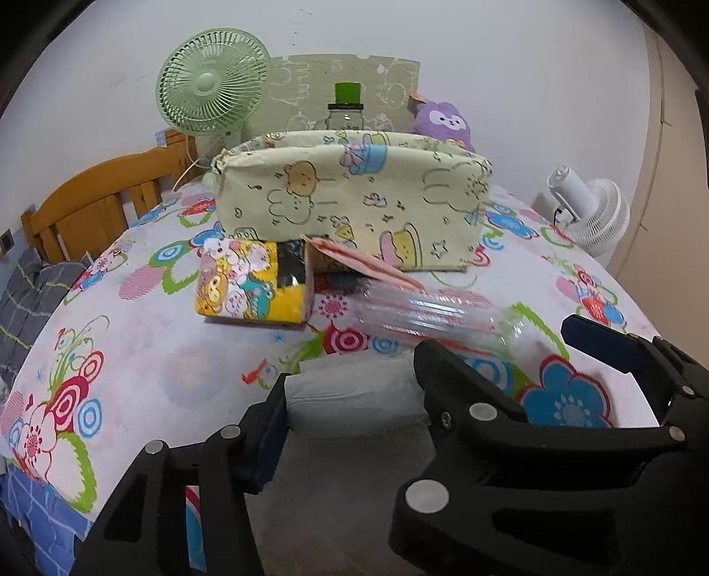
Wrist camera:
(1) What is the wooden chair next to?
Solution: The table
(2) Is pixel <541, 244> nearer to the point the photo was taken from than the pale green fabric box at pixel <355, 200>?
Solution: No
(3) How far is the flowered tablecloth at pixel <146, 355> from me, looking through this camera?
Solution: Maybe 141 mm.
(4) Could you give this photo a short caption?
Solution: A robot gripper at work over a brightly patterned table.
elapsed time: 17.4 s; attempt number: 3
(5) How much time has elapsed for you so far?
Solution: 17.4 s
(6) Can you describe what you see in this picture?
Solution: My black gripper is holding a white paper-like roll over a table with a flowered cloth, where a cartoon-patterned fabric box, a colourful packet and a clear plastic item sit, with two fans in the background.
